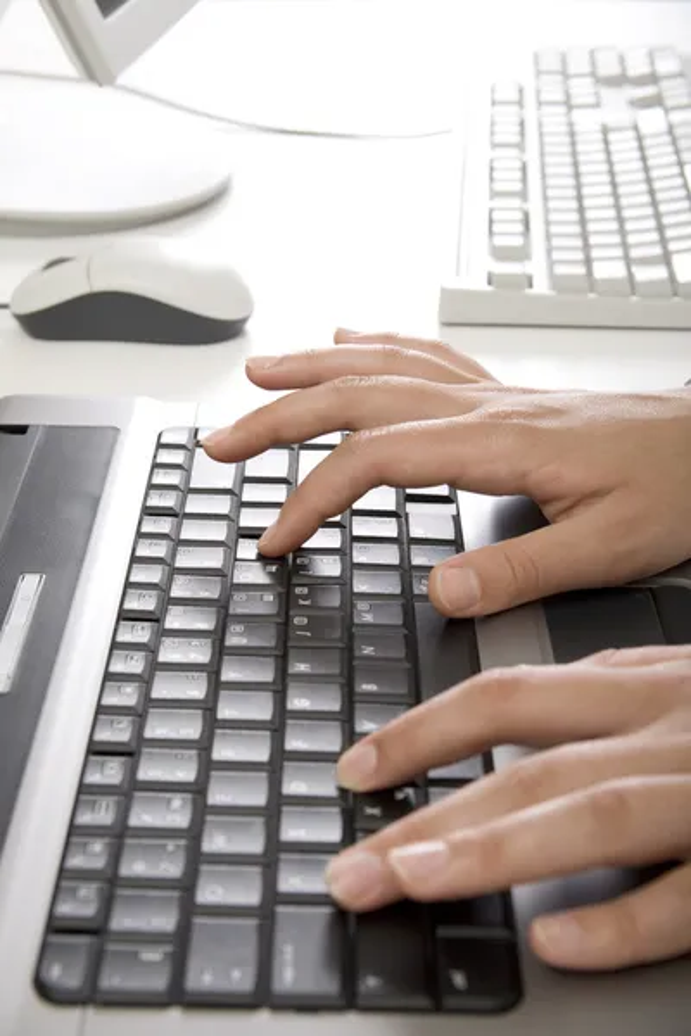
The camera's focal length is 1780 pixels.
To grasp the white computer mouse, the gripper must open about 5.1 cm.
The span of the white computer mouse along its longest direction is 12.4 cm.
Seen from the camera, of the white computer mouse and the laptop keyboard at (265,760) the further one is the white computer mouse.
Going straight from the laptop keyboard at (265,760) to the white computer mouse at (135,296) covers 33.8 cm.
